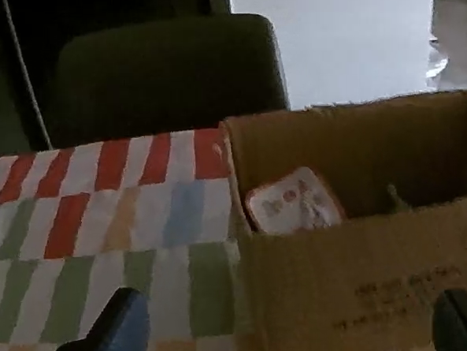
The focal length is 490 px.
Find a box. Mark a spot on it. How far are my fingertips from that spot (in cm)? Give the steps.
Where the fingertips would meet: pixel (290, 296), depth: about 13.1 cm
Box: pixel (399, 233), depth: about 28.7 cm
Ahead = object depth - fingertip depth = 28.7 - 13.1 = 15.6 cm
Right of the fingertips: about 6.6 cm
Down from the fingertips: about 0.4 cm
Total distance = sqrt(ahead^2 + right^2 + down^2) = sqrt(15.6^2 + 6.6^2 + 0.4^2) = 16.9 cm
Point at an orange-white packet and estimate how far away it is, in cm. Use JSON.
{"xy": [297, 203], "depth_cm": 41.9}
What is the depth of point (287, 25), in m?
1.38
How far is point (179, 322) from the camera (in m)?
0.41
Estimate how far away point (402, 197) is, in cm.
46.1
